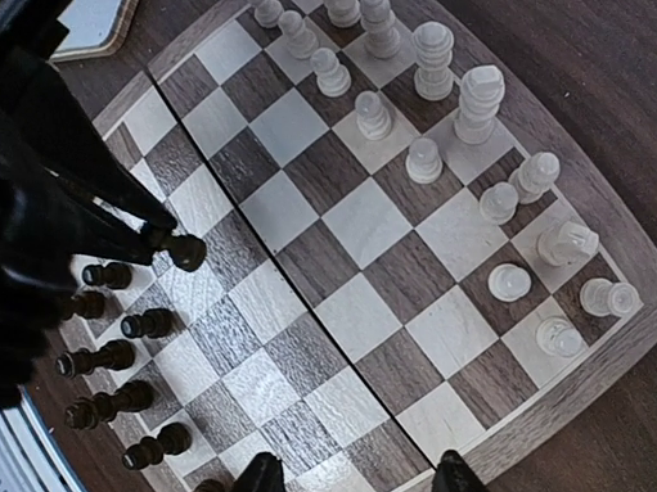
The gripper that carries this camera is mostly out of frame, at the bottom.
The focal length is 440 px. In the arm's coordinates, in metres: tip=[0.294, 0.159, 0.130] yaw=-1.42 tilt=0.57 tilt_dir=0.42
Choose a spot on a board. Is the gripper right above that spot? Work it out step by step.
Board: at (361, 356)
Going straight down, the gripper lands at: (392, 389)
Offset right in the picture ≈ -0.013 m
Offset up in the picture ≈ 0.015 m
Picture right, in the arm's axes = (cos(yaw), sin(yaw)) = (cos(-1.42), sin(-1.42)) = (0.150, -0.989)
Picture up, in the arm's axes = (-sin(yaw), cos(yaw)) = (0.989, 0.150)
Move = offset right * picture right + offset up * picture up = -0.013 * (0.150, -0.989) + 0.015 * (0.989, 0.150) = (0.013, 0.015) m
Goal = tip + move = (0.294, 0.159) + (0.013, 0.015) = (0.307, 0.174) m
Distance to move = sqrt(0.013^2 + 0.015^2) = 0.01985 m
Lined up (within 0.02 m)? 0.01985 < 0.02, so yes
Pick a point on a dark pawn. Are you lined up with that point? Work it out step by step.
Dark pawn: at (172, 441)
Going straight down, the gripper lands at: (392, 389)
Offset right in the picture ≈ -0.109 m
Offset up in the picture ≈ -0.032 m
Picture right, in the arm's axes = (cos(yaw), sin(yaw)) = (cos(-1.42), sin(-1.42)) = (0.150, -0.989)
Picture up, in the arm's axes = (-sin(yaw), cos(yaw)) = (0.989, 0.150)
Move = offset right * picture right + offset up * picture up = -0.109 * (0.150, -0.989) + (-0.032) * (0.989, 0.150) = (-0.048, 0.103) m
Goal = tip + move = (0.294, 0.159) + (-0.048, 0.103) = (0.246, 0.262) m
Distance to move = sqrt((-0.048)^2 + 0.103^2) = 0.114 m
Lined up (within 0.02 m)? 0.114 >= 0.02, so no
